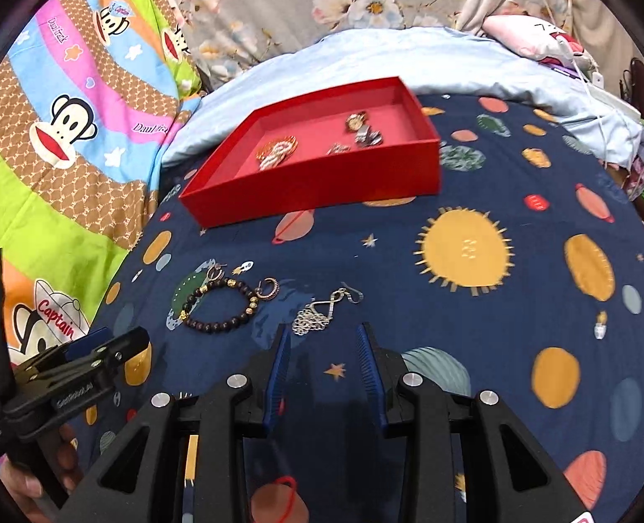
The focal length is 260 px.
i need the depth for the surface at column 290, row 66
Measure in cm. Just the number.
71.5
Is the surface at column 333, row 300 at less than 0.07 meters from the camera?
no
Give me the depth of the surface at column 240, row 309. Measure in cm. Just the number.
18.3
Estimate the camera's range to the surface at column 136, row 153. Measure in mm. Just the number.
445
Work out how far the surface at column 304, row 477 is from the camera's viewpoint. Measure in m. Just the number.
0.100
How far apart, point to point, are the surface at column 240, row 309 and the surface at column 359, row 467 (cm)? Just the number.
13.5
